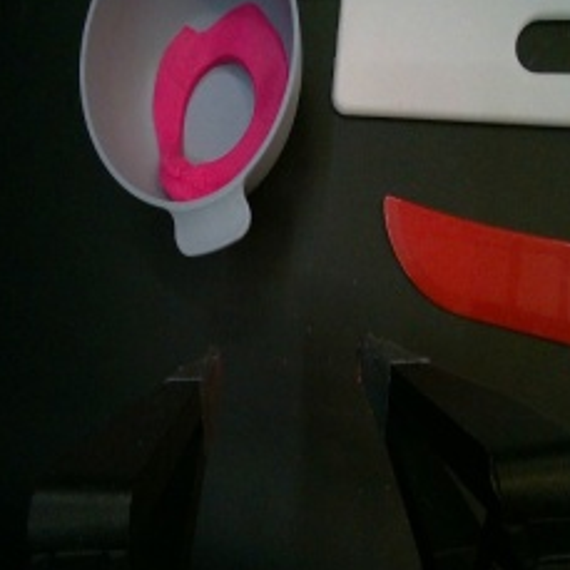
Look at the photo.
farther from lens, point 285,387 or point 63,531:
point 285,387
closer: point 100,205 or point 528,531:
point 528,531
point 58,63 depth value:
11.3 inches
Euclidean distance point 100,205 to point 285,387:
6.4 inches
